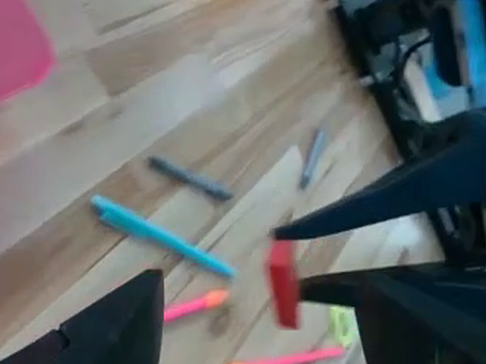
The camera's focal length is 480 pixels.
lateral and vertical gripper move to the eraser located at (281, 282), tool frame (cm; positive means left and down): [-0.9, 2.3]
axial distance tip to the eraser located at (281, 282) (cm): 4.8
